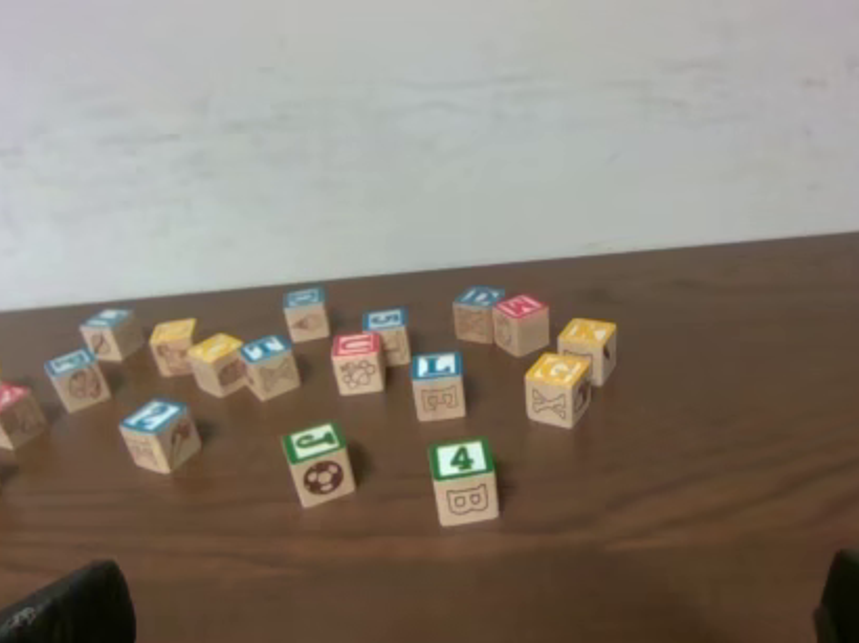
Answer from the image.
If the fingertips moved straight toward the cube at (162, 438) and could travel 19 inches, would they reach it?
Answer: Yes.
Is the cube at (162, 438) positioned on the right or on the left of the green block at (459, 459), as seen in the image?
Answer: left
